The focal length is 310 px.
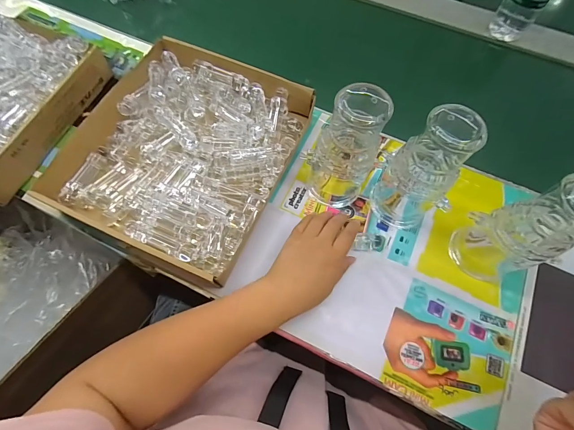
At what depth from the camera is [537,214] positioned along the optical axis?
292 mm

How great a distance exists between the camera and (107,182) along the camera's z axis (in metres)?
0.43

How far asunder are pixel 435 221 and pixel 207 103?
1.223ft

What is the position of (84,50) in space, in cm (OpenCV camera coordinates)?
(-30.5, -24.8, 46.7)

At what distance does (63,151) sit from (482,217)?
54.0 centimetres

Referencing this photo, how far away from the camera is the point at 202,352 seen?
31.7 cm

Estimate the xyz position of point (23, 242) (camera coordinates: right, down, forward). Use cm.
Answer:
(-49.7, 5.2, 58.5)

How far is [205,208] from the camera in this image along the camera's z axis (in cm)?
37.9

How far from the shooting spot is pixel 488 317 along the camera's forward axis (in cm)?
38.6

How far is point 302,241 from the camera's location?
0.36 metres

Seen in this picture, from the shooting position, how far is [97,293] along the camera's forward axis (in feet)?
1.63

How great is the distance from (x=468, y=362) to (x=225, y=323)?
28.9 cm

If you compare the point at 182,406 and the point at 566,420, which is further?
the point at 182,406

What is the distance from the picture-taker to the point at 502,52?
60.6 cm

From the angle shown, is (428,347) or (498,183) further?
(498,183)

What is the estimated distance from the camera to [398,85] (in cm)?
79.1

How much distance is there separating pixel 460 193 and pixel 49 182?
573mm

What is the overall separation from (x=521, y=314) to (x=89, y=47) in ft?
2.32

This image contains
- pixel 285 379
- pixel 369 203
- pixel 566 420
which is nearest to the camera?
pixel 566 420

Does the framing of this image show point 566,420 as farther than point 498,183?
No

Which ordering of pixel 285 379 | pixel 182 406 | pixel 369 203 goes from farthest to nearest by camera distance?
pixel 369 203 → pixel 285 379 → pixel 182 406

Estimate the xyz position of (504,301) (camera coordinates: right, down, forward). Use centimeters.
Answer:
(27.7, 11.0, 39.5)

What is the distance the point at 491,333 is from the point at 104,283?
55.8 centimetres
